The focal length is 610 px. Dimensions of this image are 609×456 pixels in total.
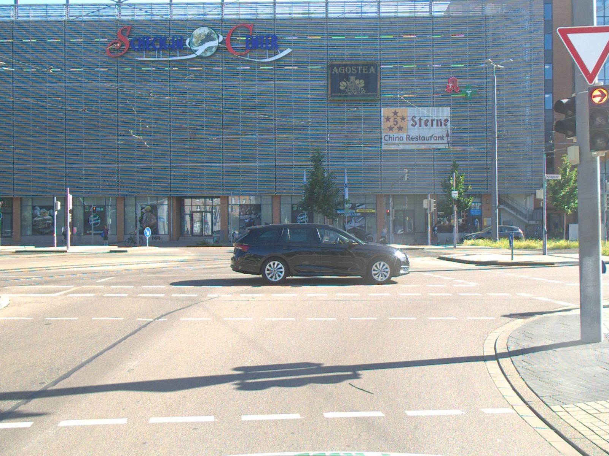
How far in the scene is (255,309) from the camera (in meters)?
11.1

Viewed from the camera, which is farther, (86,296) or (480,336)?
(86,296)

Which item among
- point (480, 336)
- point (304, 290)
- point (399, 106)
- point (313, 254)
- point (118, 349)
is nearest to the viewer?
point (118, 349)

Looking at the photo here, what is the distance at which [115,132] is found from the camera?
63051mm

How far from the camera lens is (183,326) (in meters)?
9.22

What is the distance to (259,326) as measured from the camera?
368 inches

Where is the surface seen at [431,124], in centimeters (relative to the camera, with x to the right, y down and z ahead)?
(1290, -1005, 6218)

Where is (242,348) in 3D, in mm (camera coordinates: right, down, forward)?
(-767, 1419, 7621)

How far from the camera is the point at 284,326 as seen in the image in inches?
369

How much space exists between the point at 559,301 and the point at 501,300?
115cm

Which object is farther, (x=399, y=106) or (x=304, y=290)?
(x=399, y=106)

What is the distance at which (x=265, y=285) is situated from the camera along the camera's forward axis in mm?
14890

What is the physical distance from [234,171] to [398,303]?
51.9 meters

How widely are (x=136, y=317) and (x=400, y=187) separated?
177ft

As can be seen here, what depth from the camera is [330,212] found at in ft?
180

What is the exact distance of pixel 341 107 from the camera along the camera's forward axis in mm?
62424

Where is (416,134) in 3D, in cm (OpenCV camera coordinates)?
(1133, -907, 6222)

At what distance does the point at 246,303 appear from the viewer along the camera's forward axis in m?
11.8

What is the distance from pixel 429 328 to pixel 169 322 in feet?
13.2

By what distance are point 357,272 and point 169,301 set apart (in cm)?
527

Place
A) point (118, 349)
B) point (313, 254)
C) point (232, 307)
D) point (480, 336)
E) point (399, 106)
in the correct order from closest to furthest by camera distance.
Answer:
point (118, 349) → point (480, 336) → point (232, 307) → point (313, 254) → point (399, 106)

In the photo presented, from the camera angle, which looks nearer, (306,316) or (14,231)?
(306,316)

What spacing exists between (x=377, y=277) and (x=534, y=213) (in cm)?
5425
